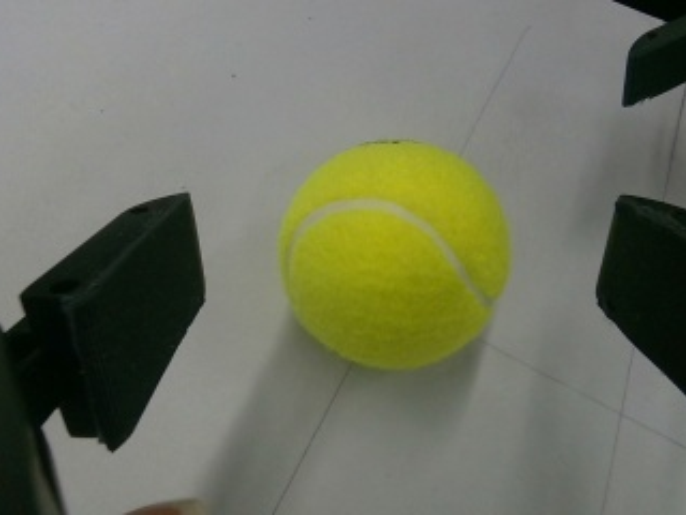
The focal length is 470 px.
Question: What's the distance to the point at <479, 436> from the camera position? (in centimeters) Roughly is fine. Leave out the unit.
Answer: 15

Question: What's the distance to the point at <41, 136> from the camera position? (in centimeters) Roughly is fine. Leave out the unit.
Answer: 19

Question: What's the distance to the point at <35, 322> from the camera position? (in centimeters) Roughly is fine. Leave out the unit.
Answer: 7

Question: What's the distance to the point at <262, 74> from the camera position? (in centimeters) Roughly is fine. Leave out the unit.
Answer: 22

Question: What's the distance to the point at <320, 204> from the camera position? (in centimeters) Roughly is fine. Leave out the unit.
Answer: 12

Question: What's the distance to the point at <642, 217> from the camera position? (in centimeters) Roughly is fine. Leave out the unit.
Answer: 8

